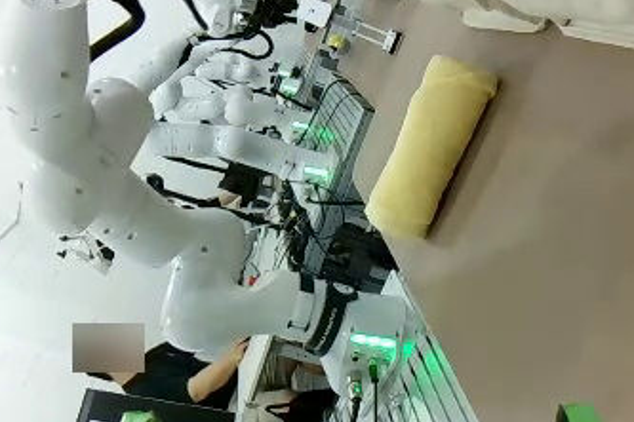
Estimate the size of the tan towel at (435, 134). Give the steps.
Actual size: about 20.7 cm
Endpoints: (389, 232), (468, 65)
Size in the image = sqrt((468 - 389)^2 + (232 - 65)^2) = 185 px
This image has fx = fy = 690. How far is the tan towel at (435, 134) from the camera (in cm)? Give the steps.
Distance = focal length * actual size / size in the image = 690 * 20.7 / 185 = 77.2 cm
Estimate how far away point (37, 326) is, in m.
4.183
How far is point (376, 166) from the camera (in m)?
1.118
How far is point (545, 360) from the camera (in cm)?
49.8
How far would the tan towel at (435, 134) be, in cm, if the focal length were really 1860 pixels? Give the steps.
Distance = focal length * actual size / size in the image = 1860 * 20.7 / 185 = 208.1 cm
